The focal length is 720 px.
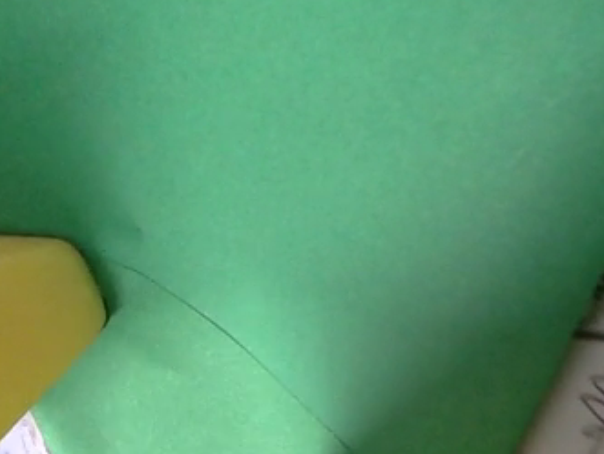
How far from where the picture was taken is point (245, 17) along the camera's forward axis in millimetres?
73

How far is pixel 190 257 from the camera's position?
92 millimetres

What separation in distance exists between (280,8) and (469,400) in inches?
1.66

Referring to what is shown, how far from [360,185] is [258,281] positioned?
2.2 centimetres

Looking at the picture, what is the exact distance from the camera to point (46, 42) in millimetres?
94

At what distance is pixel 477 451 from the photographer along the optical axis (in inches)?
2.78

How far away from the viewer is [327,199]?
0.072 m

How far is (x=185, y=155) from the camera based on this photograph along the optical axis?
0.086 meters

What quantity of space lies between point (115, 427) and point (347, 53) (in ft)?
0.267

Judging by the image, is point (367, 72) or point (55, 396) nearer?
point (367, 72)

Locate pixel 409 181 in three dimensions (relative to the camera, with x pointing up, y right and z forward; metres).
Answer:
(0.004, 0.010, 0.065)

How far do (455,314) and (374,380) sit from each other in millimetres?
14

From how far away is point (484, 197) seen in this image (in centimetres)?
6.0

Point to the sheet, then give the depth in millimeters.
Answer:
(323, 130), 70 millimeters

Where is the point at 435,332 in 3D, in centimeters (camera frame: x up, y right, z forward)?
(-1.0, 1.3, 6.8)

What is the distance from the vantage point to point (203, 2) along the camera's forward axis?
0.252 feet

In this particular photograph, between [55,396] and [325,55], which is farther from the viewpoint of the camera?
[55,396]

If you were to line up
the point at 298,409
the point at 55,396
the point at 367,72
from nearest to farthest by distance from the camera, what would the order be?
the point at 367,72
the point at 298,409
the point at 55,396
